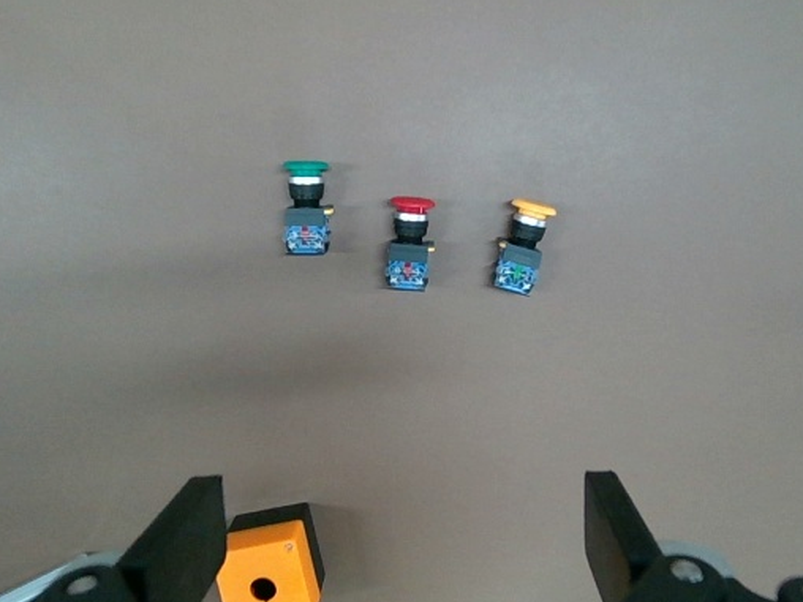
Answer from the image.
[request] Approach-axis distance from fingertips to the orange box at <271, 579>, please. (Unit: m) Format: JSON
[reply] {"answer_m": 0.32}
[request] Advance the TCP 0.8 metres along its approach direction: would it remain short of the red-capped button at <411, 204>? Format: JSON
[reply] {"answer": false}
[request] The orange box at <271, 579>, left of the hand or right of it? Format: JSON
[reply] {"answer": "left"}
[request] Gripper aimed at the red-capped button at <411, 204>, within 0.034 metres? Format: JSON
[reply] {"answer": false}
